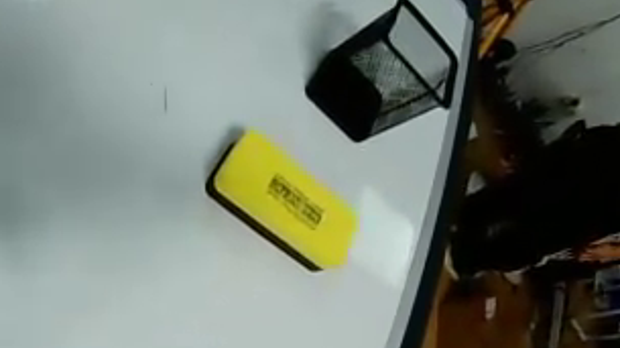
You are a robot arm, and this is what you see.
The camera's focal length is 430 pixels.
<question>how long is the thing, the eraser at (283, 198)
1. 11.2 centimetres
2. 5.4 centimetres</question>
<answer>1</answer>
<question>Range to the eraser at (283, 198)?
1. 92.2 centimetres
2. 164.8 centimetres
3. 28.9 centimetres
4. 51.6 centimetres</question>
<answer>3</answer>
